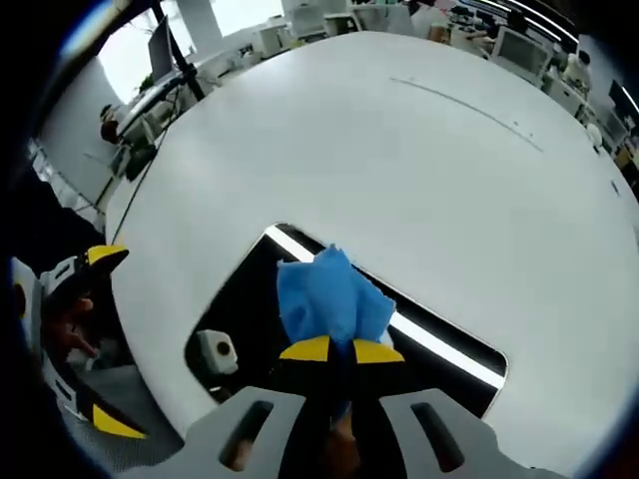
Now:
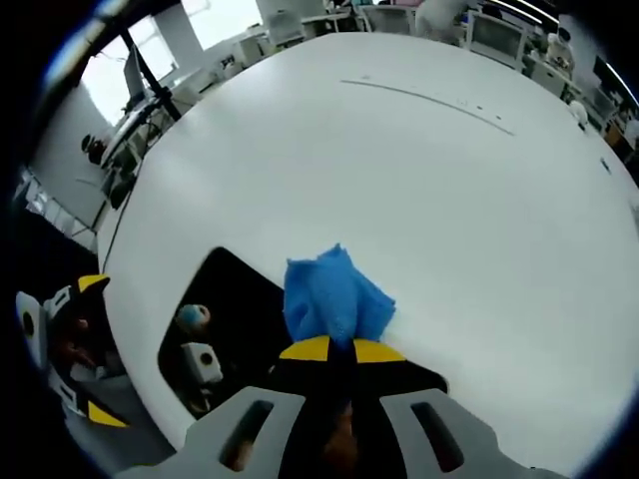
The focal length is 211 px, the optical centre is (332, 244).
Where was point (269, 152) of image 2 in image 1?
[328, 134]
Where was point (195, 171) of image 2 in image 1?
[236, 144]
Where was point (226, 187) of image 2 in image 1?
[280, 162]
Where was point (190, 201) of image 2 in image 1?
[232, 173]
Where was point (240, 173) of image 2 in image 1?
[296, 150]
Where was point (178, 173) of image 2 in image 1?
[213, 145]
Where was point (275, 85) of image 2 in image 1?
[318, 72]
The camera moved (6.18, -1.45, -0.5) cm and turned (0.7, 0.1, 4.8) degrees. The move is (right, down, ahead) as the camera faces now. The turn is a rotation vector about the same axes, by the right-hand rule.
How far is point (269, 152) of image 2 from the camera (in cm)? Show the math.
In image 1: (328, 134)
Lens distortion: too large to triangulate
Depth by eye ≈ 23.6 cm
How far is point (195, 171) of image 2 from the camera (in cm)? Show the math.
In image 1: (236, 144)
Lens distortion: too large to triangulate
Depth by eye ≈ 25.8 cm
